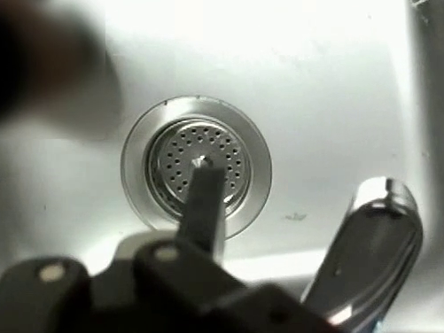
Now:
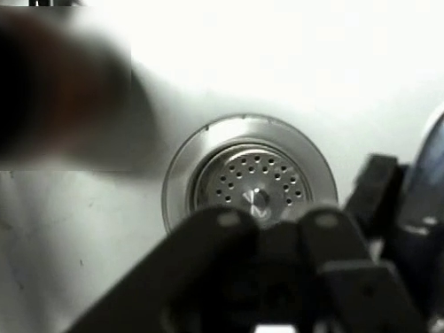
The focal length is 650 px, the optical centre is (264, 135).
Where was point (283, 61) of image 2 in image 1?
[236, 55]
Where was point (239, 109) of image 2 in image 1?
[195, 90]
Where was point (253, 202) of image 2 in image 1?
[198, 167]
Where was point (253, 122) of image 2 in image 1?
[205, 102]
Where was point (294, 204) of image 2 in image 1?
[234, 171]
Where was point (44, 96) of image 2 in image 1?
[33, 79]
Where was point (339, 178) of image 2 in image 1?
[275, 155]
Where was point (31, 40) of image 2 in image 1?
[23, 29]
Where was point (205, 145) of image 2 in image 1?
[162, 117]
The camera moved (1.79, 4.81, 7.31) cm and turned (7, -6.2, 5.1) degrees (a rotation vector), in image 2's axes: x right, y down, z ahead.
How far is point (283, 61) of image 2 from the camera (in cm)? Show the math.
Match in image 1: (236, 55)
Lens distortion: small
With the camera's turn undone = (236, 55) rotated by (-7, 6.2, -5.1) degrees = (303, 134)
Disparity in y = 134 − 61 = 73 px
Pixels from centre = 134 − 135 = -1 px
Depth = (focal length × move down − pixels from centre × move ahead) ÷ disparity = (650 × 4.81 − (-1) × 7.31) ÷ 73 = (3126.5 − (-7.31)) ÷ 73 = 3133.81 ÷ 73 = 42.9 cm
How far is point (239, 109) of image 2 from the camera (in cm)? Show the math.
Match in image 1: (195, 90)
Lens distortion: small
With the camera's turn undone = (195, 90) rotated by (-7, 6.2, -5.1) degrees = (265, 173)
Disparity in y = 173 − 109 = 64 px
Pixels from centre = 173 − 135 = 38 px
Depth = (focal length × move down − pixels from centre × move ahead) ÷ disparity = (650 × 4.81 − 38 × 7.31) ÷ 64 = (3126.5 − 277.78) ÷ 64 = 2848.72 ÷ 64 = 44.5 cm
